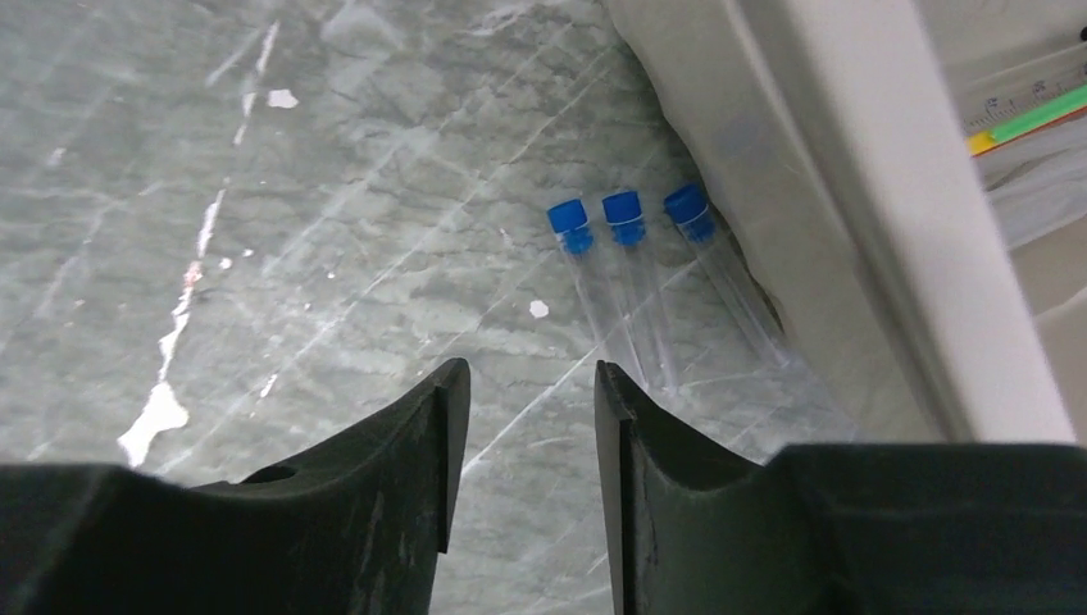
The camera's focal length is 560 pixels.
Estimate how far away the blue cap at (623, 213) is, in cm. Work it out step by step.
True size ≈ 1.9 cm
Opposite edges: (619, 194), (630, 245)
Size in pixels = √((630 - 619)² + (245 - 194)²) = 52 px
Depth = focal length · true size / size in pixels = 560 · 1.9 / 52 = 20.5 cm
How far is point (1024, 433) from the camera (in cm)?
7.5
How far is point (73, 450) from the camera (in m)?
0.207
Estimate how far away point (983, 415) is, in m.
0.075
